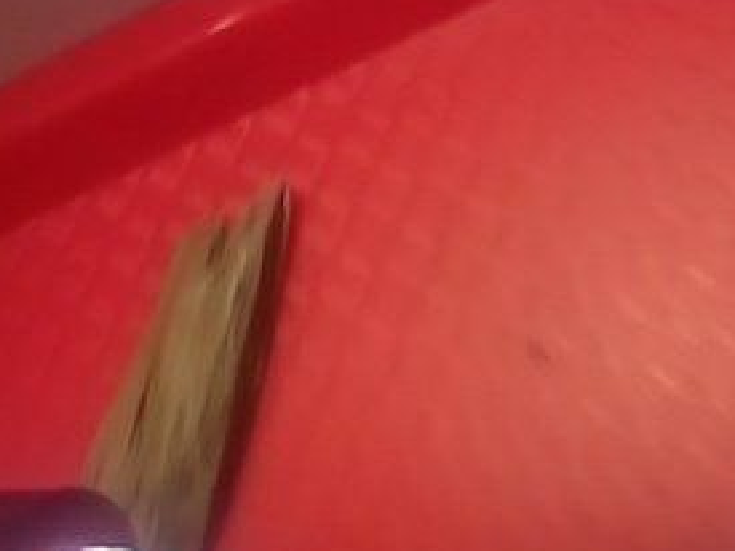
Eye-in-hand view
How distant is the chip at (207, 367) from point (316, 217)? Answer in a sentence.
It's about 34 millimeters.

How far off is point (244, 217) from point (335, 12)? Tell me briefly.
Roughly 44 millimeters.

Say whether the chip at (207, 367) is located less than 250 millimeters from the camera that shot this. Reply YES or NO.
YES

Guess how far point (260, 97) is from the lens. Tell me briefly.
Around 180 millimeters.

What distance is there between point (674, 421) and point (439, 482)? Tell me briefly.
Best guess: 42 millimeters.

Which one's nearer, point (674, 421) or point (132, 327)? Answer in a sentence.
The nearer one is point (674, 421).

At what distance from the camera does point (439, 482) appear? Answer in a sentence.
I'd say 155 millimeters.

